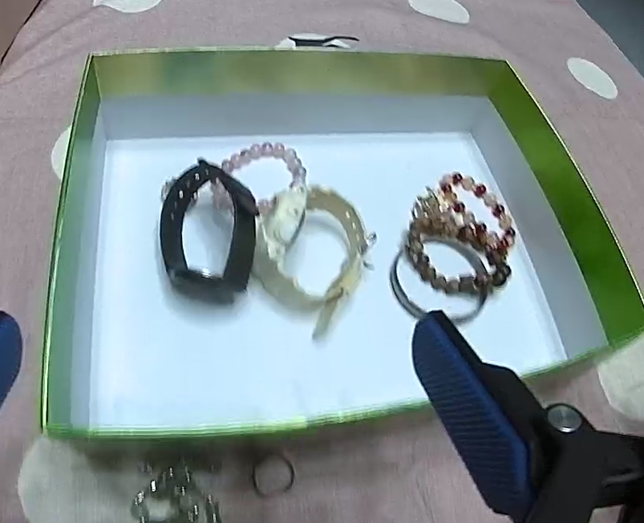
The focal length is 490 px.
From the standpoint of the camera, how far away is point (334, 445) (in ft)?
0.77

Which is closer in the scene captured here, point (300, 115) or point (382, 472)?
point (382, 472)

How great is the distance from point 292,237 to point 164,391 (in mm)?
99

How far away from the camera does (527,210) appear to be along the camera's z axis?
31.3cm

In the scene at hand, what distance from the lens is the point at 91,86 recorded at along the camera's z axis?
9.32 inches

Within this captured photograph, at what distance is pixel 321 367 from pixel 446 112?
204mm

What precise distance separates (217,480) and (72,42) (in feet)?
1.15

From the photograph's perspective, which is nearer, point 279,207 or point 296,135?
point 279,207

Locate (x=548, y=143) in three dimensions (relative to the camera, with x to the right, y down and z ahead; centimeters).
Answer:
(14.6, -6.7, 28.4)

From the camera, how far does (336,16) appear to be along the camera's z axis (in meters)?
0.42

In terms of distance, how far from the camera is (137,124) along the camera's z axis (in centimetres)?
28.6

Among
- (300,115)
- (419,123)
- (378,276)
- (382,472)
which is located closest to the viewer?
(382,472)

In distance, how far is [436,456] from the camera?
24.0cm

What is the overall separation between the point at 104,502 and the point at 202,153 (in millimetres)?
217

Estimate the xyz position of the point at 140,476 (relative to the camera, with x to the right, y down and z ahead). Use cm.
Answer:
(-7.8, 10.3, 20.4)

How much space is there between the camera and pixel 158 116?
11.25 inches

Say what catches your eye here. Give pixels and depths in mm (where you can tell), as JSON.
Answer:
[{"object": "black band", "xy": [208, 233]}, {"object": "chain", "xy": [180, 501]}, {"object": "metal bangle", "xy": [436, 293]}, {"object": "ring", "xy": [273, 475]}, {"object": "box", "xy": [569, 180], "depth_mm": 271}]

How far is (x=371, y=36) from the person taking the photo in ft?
1.38
